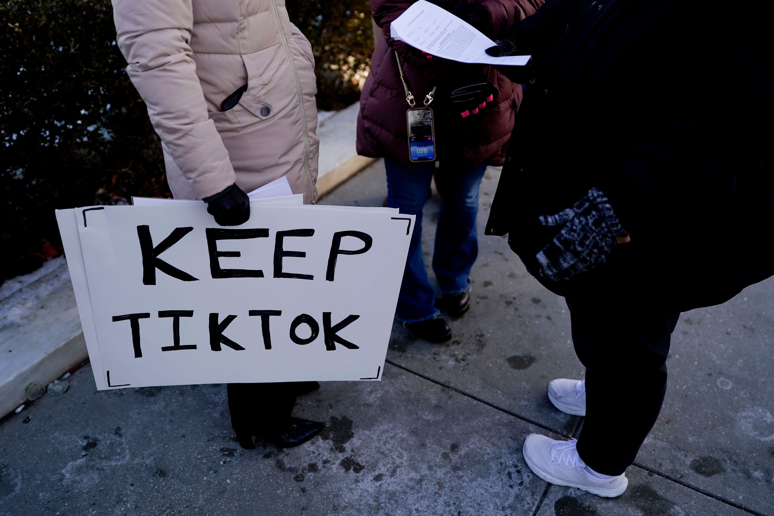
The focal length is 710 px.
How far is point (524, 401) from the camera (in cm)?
209.8
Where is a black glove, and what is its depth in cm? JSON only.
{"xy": [580, 237], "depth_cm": 128.9}
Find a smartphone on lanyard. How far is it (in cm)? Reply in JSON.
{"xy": [421, 134], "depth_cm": 192.2}
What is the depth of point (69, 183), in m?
2.519
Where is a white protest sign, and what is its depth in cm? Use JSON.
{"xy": [236, 291], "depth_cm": 165.6}
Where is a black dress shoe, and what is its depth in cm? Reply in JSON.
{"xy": [296, 433], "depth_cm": 194.9}
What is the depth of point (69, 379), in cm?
215.3
